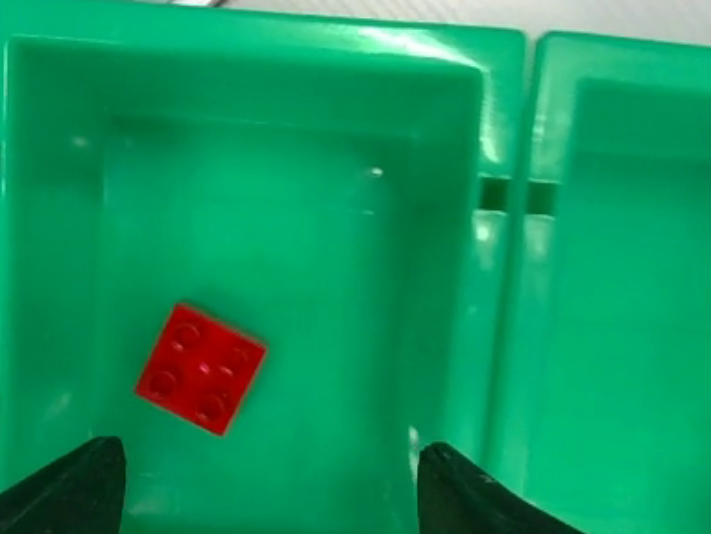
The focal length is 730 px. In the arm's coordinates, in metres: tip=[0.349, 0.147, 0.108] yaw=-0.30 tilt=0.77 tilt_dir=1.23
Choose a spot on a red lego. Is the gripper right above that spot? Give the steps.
Red lego: pixel (202, 366)
Where the gripper would land: (265, 394)
Offset right in the picture: about -0.019 m
Offset up in the picture: about 0.011 m
Picture right, in the arm's axes = (cos(yaw), sin(yaw)) = (cos(-0.30), sin(-0.30)) = (0.955, -0.296)
Picture up, in the arm's axes = (-sin(yaw), cos(yaw)) = (0.296, 0.955)
Move = offset right * picture right + offset up * picture up = -0.019 * (0.955, -0.296) + 0.011 * (0.296, 0.955) = (-0.015, 0.016) m
New position = tip + move = (0.349, 0.147) + (-0.015, 0.016) = (0.334, 0.163) m
Length of the move = sqrt((-0.015)^2 + 0.016^2) = 0.022 m
Lined up (within 0.02 m)? 0.022 >= 0.02, so no
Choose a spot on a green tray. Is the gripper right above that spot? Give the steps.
Green tray: pixel (292, 176)
Where the gripper would land: (265, 394)
Offset right in the picture: about 0.009 m
Offset up in the picture: about 0.070 m
Picture right, in the arm's axes = (cos(yaw), sin(yaw)) = (cos(-0.30), sin(-0.30)) = (0.955, -0.296)
Picture up, in the arm's axes = (-sin(yaw), cos(yaw)) = (0.296, 0.955)
Move = offset right * picture right + offset up * picture up = 0.009 * (0.955, -0.296) + 0.070 * (0.296, 0.955) = (0.029, 0.064) m
New position = tip + move = (0.349, 0.147) + (0.029, 0.064) = (0.378, 0.211) m
Length of the move = sqrt(0.029^2 + 0.064^2) = 0.070 m
Lined up (within 0.02 m)? 0.070 >= 0.02, so no
